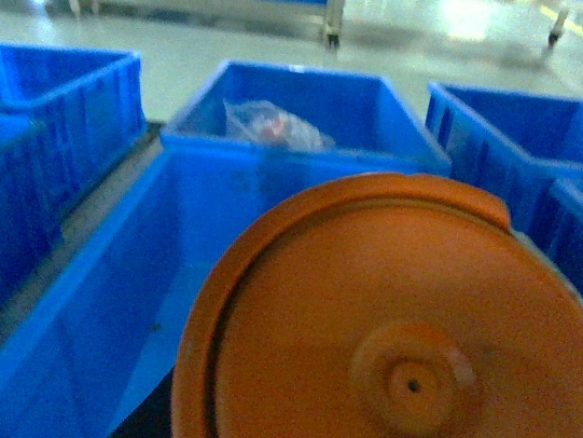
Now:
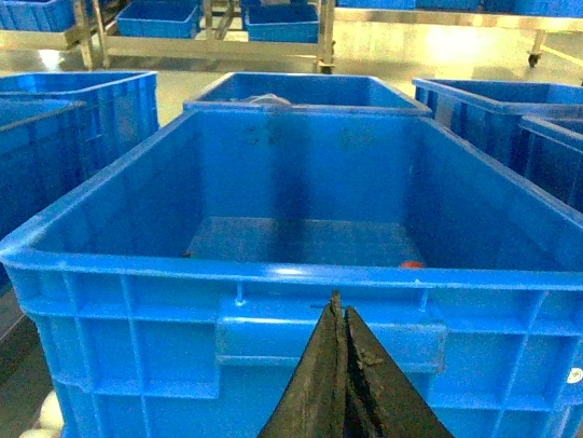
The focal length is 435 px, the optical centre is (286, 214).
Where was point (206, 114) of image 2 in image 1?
[186, 156]
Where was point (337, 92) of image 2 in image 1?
[343, 94]
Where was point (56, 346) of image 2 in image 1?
out of view
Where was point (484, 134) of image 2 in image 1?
[506, 186]
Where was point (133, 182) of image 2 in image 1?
[73, 318]
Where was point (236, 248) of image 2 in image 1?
hidden
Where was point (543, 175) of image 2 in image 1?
[571, 258]
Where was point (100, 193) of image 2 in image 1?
[15, 382]
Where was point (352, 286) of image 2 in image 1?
out of view
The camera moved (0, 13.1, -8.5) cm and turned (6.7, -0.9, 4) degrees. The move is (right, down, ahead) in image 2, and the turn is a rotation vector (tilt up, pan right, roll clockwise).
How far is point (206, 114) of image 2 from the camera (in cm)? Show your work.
Match in image 1: (186, 156)
Lens distortion: small
With the camera's turn undone = (186, 156) rotated by (-6.7, 0.9, -4) degrees = (192, 214)
Shift in y = 214 - 114 = 100 px
Pixels from centre = 214 - 214 = 0 px
Depth = (focal length × move down - pixels from centre × move ahead) / shift = (435 × 13.1 - 0 × (-8.5)) / 100 = (5698.5 - 0) / 100 = 5698.5 / 100 = 57.0 cm
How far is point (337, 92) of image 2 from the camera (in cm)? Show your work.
Match in image 1: (343, 94)
Lens distortion: small
With the camera's turn undone = (343, 94) rotated by (-6.7, 0.9, -4) degrees = (342, 143)
Shift in y = 143 - 92 = 51 px
Pixels from centre = 143 - 214 = -71 px
Depth = (focal length × move down - pixels from centre × move ahead) / shift = (435 × 13.1 - (-71) × (-8.5)) / 51 = (5698.5 - 603.5) / 51 = 5095 / 51 = 99.9 cm
